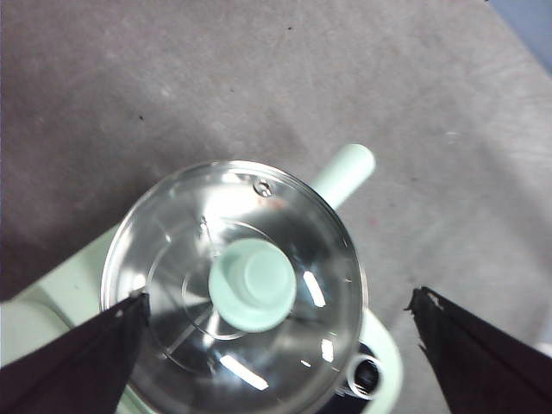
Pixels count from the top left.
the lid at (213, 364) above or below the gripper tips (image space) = below
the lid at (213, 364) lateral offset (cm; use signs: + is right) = -4.2
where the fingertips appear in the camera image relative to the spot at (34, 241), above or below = below
